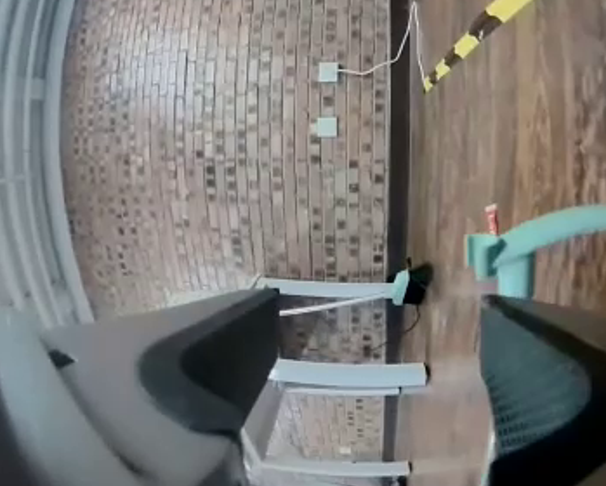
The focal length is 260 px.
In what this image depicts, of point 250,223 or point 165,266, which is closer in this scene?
point 250,223

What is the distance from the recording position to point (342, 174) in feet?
3.768

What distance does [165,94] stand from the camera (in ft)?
4.046

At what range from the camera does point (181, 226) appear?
1475mm

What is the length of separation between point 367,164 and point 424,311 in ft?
2.178

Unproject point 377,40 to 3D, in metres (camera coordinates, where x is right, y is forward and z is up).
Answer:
(0.283, 0.877, 0.873)

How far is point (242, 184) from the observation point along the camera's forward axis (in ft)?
4.240

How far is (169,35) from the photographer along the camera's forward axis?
1115mm

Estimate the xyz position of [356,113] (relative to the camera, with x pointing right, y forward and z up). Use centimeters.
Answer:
(21.7, 102.9, 56.0)

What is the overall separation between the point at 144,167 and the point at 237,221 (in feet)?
2.070

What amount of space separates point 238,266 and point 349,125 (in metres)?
0.925

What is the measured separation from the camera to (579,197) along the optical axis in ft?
0.438

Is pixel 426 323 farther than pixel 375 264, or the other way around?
pixel 375 264

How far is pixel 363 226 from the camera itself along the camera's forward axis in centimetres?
121.7

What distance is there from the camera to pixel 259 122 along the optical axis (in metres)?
1.158

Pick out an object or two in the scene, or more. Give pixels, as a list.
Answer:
- teal grip [554,236]

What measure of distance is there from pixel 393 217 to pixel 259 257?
706 mm

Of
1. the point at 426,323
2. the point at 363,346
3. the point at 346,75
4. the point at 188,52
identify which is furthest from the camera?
the point at 363,346
